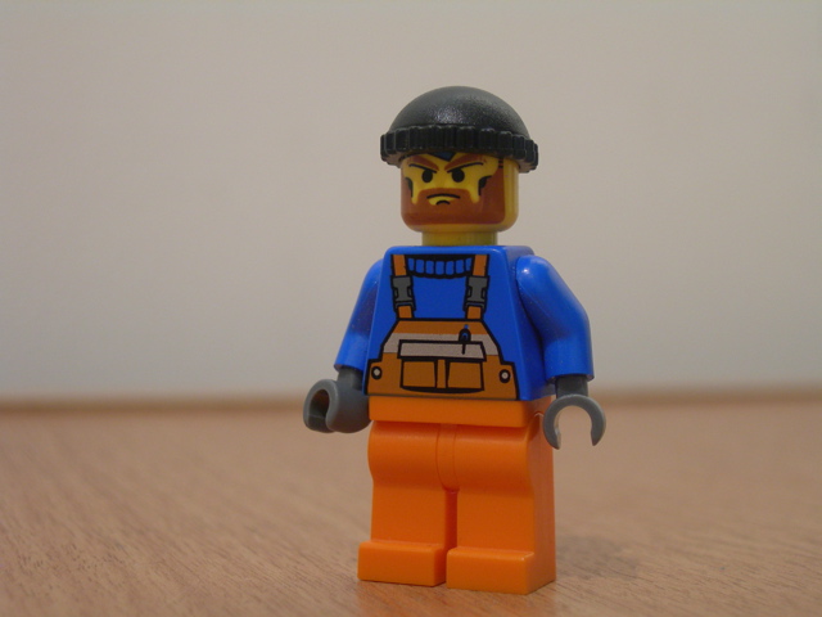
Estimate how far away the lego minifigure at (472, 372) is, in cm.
14.7
